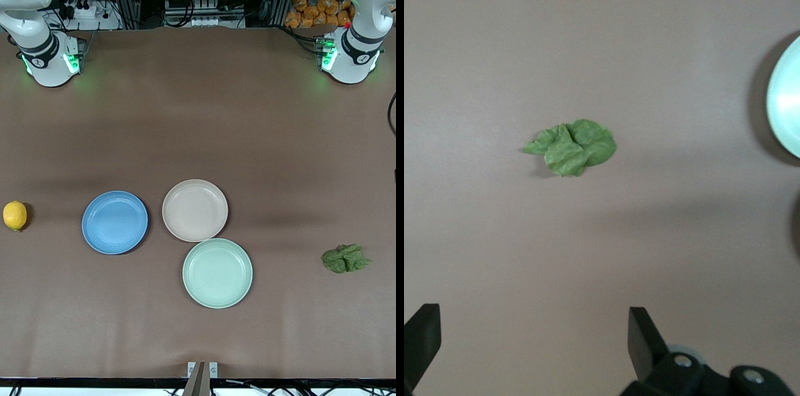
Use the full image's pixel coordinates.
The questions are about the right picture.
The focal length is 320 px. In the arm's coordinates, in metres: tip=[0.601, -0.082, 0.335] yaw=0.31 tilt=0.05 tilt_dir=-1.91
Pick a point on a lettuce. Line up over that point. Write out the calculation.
Lettuce: pixel (571, 148)
Going straight down, the gripper lands at: (555, 213)
Gap right in the picture ~ 0.027 m
Gap up in the picture ~ 0.098 m
Picture right, in the arm's axes = (cos(yaw), sin(yaw)) = (cos(0.31), sin(0.31)) = (0.952, 0.305)
Picture up, in the arm's axes = (-sin(yaw), cos(yaw)) = (-0.305, 0.952)
Move = gap right * picture right + gap up * picture up = 0.027 * (0.952, 0.305) + 0.098 * (-0.305, 0.952) = (-0.004, 0.102) m
Goal = tip + move = (0.601, -0.082) + (-0.004, 0.102) = (0.597, 0.020) m
Distance to move = sqrt((-0.004)**2 + 0.102**2) = 0.102 m
Lined up before moving (within 0.02 m)? 0.102 >= 0.02, so no
